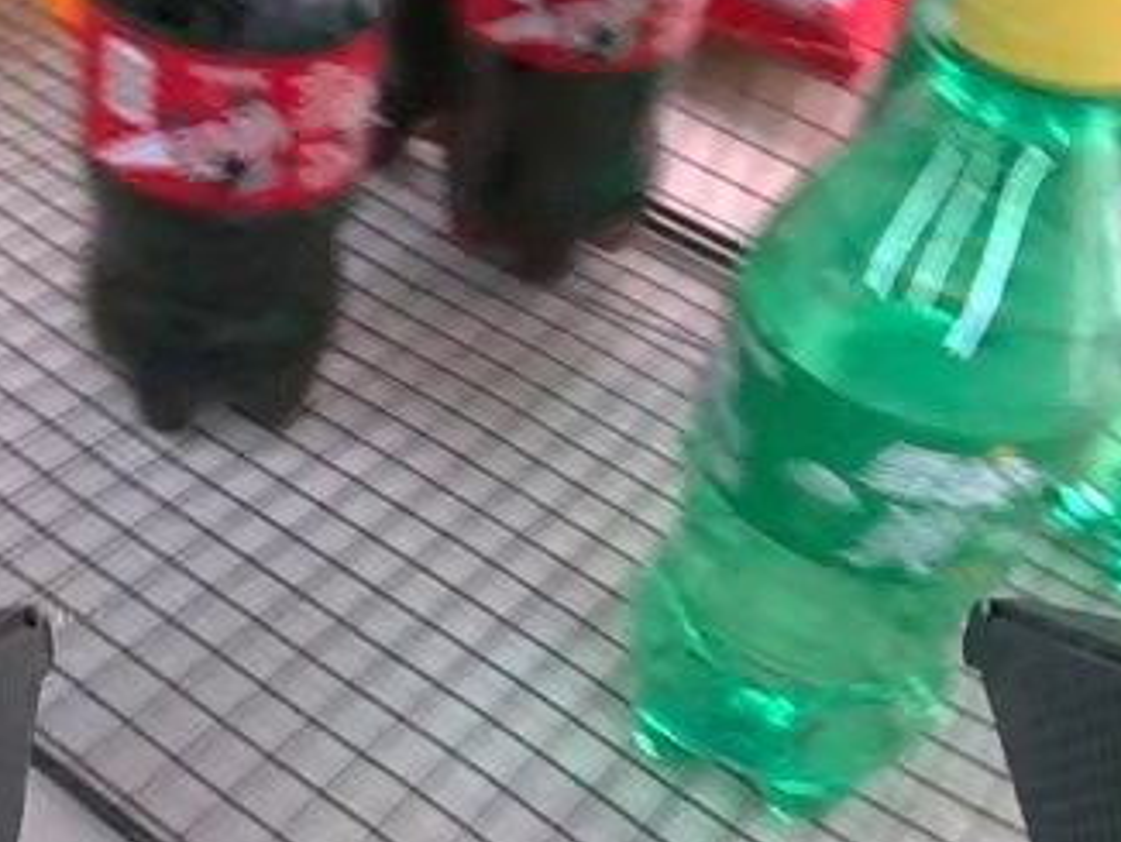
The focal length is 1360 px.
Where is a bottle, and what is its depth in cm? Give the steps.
Pixel: (875, 445)
Edge pixels: (747, 260), (1095, 433)
Span in pixels = sqrt((1095 - 747)**2 + (433 - 260)**2) = 389 px
Real span ~ 5.6 cm
Depth = focal length * real span / span in pixels = 1360 * 5.6 / 389 = 19.6 cm
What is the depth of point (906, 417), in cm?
19.0
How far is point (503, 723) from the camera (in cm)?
27.7
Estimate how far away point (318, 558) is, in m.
0.302
